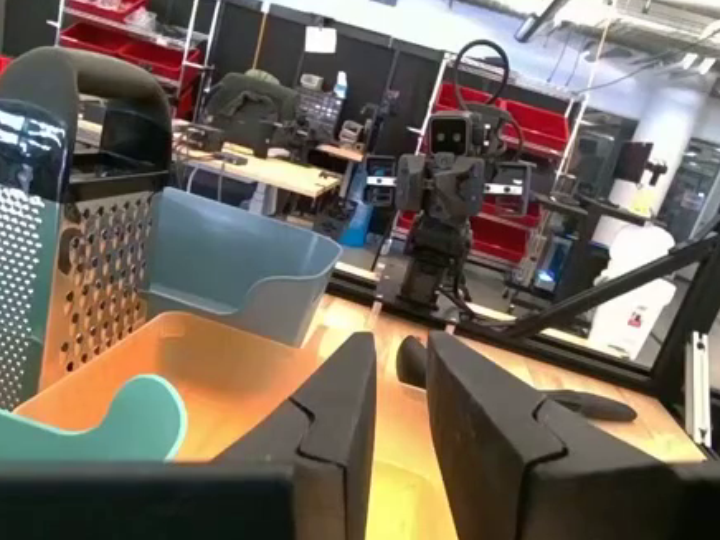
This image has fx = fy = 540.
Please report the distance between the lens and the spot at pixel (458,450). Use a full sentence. Seen from the camera, the spot at pixel (458,450) lies at a depth of 8.2 cm.
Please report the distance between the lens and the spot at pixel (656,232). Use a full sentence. Seen from the camera, the spot at pixel (656,232) lies at a depth of 361.7 cm.
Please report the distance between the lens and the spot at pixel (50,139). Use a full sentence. Seen from the camera, the spot at pixel (50,139) lies at a depth of 25.8 cm.
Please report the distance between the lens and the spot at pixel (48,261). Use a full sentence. Seen from the camera, the spot at pixel (48,261) lies at a depth of 27.3 cm.
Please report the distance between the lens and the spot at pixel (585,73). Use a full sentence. Seen from the camera, the spot at pixel (585,73) lies at a depth of 446.6 cm.
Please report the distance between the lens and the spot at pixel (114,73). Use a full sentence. Seen from the camera, the spot at pixel (114,73) lies at a depth of 30.0 cm.
